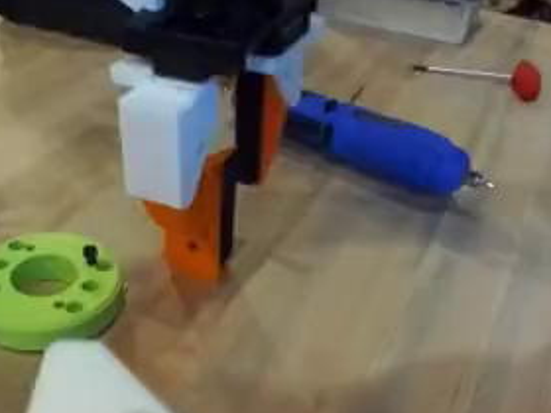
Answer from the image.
Q1. So how far away from us is pixel (0, 95) in this picture?
(A) 122.4cm
(B) 63.3cm
(C) 32.7cm
(D) 236.9cm
A1. B

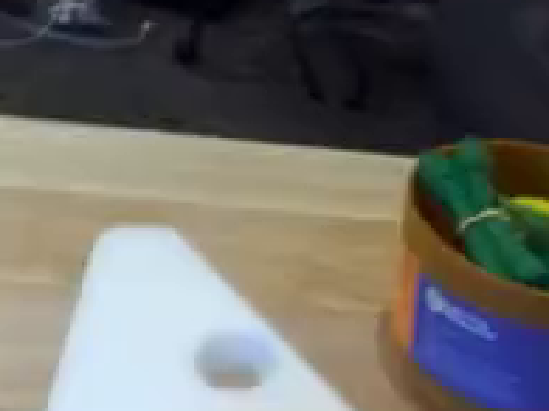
Q2. So how far away from us is the blue bucket seen at (541, 313) in this picture?
(A) 42.8cm
(B) 71.6cm
A2. A

